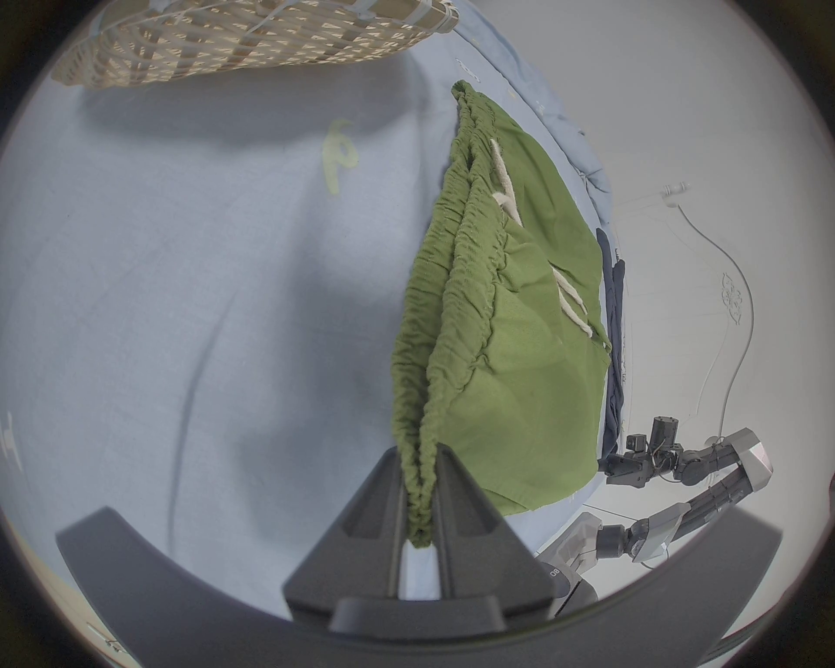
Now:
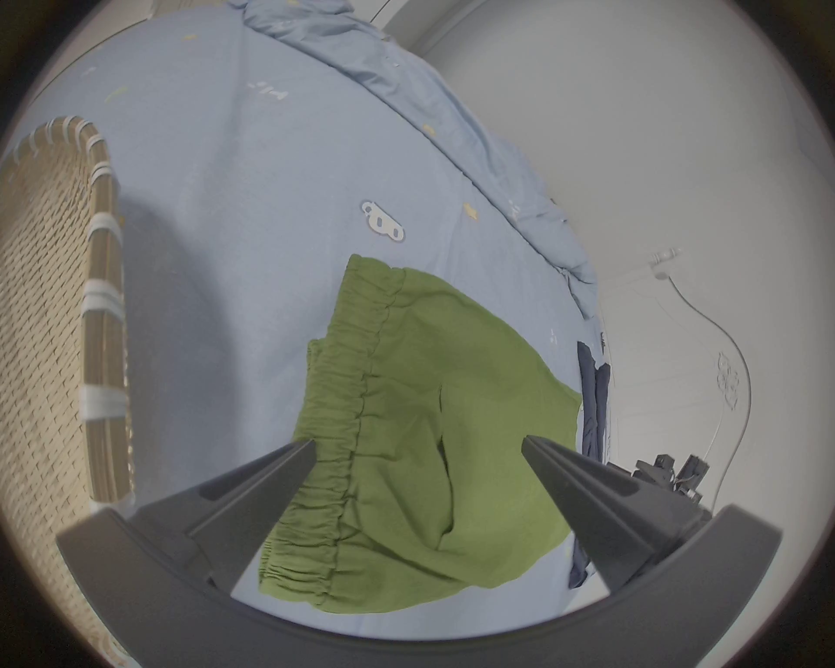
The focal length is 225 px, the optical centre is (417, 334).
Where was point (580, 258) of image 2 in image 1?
[596, 165]
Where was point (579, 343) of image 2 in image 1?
[598, 229]
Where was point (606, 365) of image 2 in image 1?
[621, 262]
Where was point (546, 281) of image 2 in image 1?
[568, 167]
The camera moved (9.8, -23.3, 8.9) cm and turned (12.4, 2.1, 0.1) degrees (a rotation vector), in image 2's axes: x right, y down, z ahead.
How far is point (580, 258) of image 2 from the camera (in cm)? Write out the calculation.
Match in image 1: (596, 165)
Lens distortion: too large to triangulate
Estimated depth: about 61.8 cm
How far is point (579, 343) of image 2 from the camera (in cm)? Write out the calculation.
Match in image 1: (598, 229)
Lens distortion: too large to triangulate
Estimated depth: about 55.7 cm
